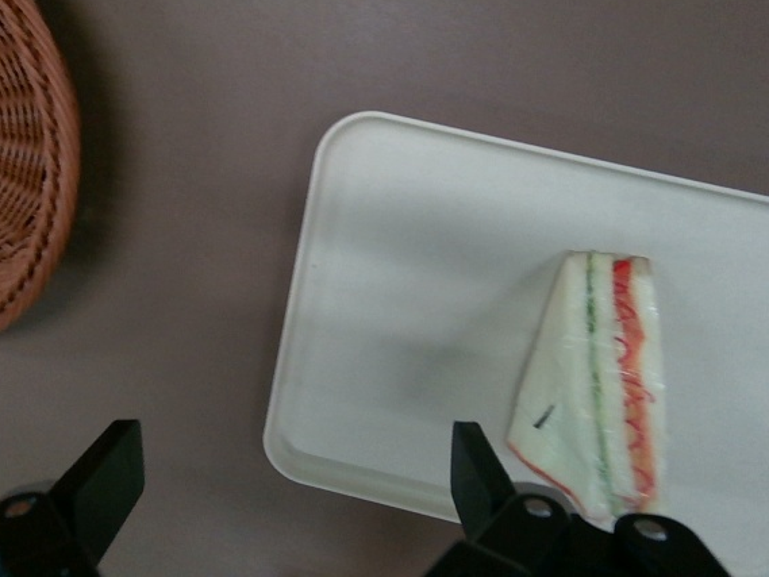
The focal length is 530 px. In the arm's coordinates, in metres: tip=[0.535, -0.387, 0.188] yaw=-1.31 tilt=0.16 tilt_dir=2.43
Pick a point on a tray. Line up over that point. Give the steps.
Tray: pixel (439, 229)
Going straight down, the gripper lands at: (356, 268)
Offset right in the picture ≈ 0.053 m
Offset up in the picture ≈ 0.026 m
Picture right, in the arm's axes = (cos(yaw), sin(yaw)) = (cos(-1.31), sin(-1.31)) = (0.258, -0.966)
Picture up, in the arm's axes = (-sin(yaw), cos(yaw)) = (0.966, 0.258)
Move = offset right × picture right + offset up × picture up = 0.053 × (0.258, -0.966) + 0.026 × (0.966, 0.258) = (0.039, -0.044) m
Goal = tip + move = (0.535, -0.387) + (0.039, -0.044) = (0.574, -0.431) m
Distance to move = √(0.039² + (-0.044)²) = 0.059 m
Lined up already (within 0.02 m)? 0.059 ≥ 0.02, so no
